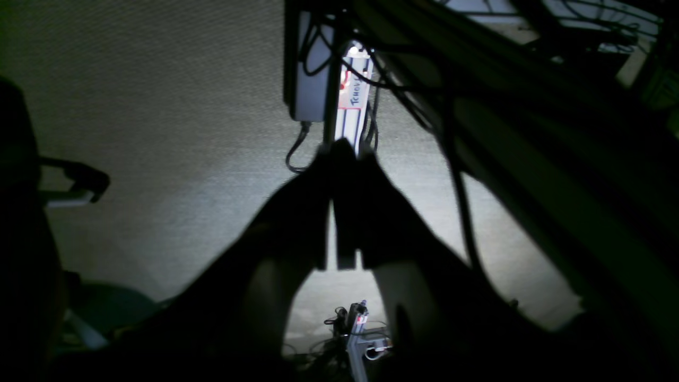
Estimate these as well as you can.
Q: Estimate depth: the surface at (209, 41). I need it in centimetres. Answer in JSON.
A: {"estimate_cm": 53.1}
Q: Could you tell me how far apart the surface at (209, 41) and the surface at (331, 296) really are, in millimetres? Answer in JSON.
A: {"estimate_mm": 1099}
